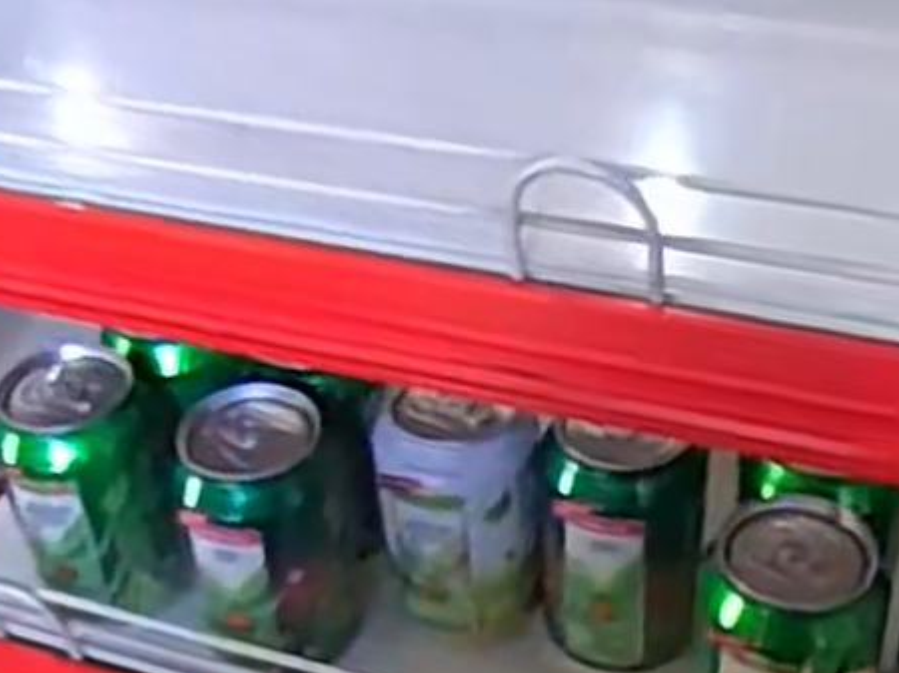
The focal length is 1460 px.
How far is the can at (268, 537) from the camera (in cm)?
58.1
